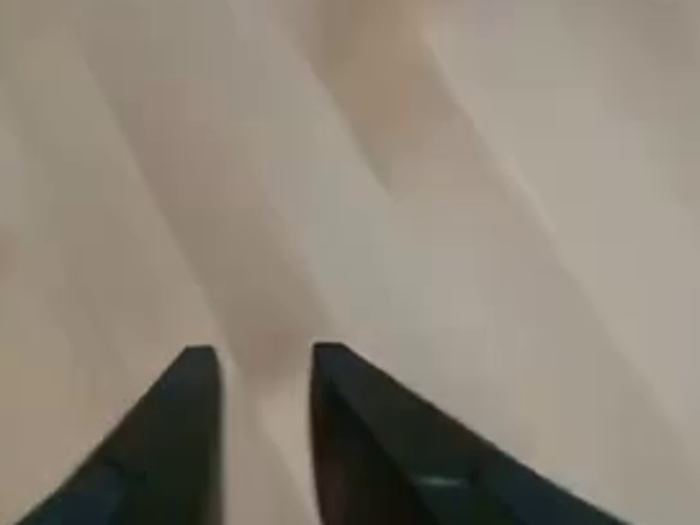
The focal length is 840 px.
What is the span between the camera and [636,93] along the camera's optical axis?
377mm

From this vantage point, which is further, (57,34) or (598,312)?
(57,34)

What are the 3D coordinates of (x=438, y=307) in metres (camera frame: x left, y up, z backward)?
(-0.035, -0.019, -0.365)

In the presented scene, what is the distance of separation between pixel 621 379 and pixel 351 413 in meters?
0.291

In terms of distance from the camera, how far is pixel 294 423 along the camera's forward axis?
36.0 centimetres

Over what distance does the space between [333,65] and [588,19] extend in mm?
109

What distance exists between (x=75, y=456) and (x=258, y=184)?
0.149m

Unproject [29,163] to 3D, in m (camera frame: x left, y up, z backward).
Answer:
(0.157, 0.049, -0.391)

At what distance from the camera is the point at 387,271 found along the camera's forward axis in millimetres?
370

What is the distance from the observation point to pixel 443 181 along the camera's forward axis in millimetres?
376

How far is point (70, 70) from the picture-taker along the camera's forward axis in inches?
15.69

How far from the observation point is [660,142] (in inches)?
14.66

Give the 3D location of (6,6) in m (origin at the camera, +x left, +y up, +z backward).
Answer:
(0.177, 0.134, -0.409)

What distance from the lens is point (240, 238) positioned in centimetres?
37.7

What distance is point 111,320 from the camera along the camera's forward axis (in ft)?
1.224

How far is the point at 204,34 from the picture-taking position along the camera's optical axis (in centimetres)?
39.7

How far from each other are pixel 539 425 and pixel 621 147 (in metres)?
0.120

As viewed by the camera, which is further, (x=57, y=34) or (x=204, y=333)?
(x=57, y=34)

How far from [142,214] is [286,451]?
12.6 centimetres

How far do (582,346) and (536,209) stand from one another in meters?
0.059
